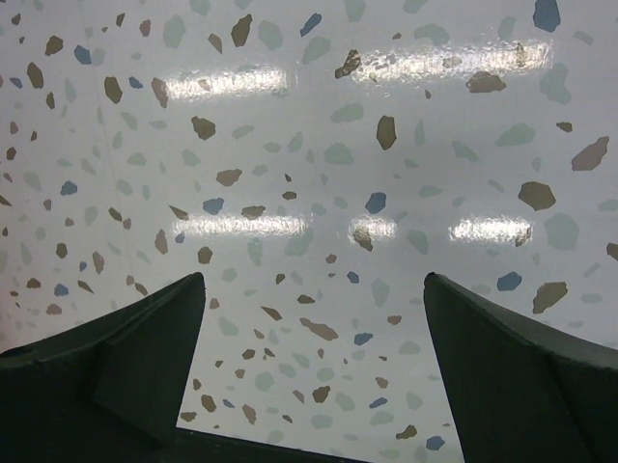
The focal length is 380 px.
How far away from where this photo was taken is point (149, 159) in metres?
0.287

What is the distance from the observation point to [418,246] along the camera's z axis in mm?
254

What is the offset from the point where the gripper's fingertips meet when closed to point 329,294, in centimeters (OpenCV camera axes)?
(1.1, 2.4, 13.2)

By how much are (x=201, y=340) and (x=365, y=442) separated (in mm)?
162

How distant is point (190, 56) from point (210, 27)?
23mm

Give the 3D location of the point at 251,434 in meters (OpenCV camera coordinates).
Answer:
(-0.059, 0.179, 0.342)

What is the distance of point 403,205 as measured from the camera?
249 mm

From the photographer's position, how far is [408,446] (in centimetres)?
30.3

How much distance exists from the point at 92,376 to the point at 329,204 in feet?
0.657

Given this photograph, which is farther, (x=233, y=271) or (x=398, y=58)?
(x=233, y=271)

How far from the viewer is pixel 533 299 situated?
245 mm

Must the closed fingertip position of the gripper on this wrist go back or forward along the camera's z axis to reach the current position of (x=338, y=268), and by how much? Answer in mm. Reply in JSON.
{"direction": "forward", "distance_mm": 124}

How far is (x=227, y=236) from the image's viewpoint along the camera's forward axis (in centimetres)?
28.9

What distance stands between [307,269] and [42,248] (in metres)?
0.252

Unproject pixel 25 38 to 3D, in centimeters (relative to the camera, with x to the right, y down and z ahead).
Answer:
(-22.0, -15.1, 28.4)

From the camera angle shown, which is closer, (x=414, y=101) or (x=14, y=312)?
(x=414, y=101)

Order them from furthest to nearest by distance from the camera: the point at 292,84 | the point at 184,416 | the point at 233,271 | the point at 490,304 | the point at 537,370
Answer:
the point at 184,416, the point at 233,271, the point at 292,84, the point at 490,304, the point at 537,370

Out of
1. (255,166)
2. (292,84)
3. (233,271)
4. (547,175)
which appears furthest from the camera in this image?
(233,271)

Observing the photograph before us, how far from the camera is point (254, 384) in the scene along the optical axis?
1.064ft

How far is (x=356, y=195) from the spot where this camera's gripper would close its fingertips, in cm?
11.8

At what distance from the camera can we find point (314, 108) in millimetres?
245

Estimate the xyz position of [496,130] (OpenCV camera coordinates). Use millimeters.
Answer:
(106, -63, 222)

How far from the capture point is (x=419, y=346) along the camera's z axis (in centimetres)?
27.5

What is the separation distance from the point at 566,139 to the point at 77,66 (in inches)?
13.18

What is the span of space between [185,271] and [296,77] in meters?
0.173

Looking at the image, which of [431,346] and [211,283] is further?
[211,283]

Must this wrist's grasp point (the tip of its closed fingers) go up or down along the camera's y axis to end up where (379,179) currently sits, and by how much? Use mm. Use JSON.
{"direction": "up", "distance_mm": 55}
